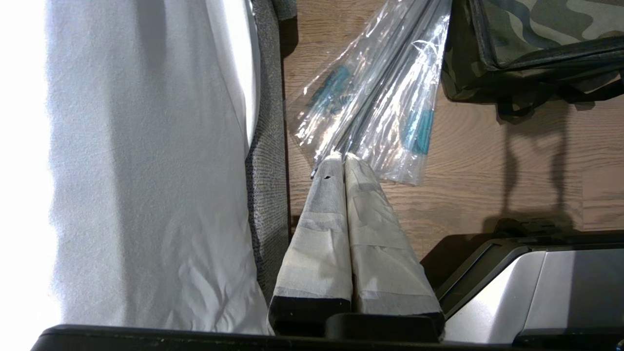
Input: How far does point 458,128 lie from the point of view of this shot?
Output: 63 cm or so.
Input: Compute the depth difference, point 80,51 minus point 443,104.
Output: Close to -52 cm.
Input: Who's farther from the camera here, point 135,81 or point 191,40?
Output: The farther one is point 191,40.
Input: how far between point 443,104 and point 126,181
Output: Estimated: 63 cm.
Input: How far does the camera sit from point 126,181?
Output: Roughly 13 cm from the viewpoint.
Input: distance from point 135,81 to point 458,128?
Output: Approximately 62 cm.
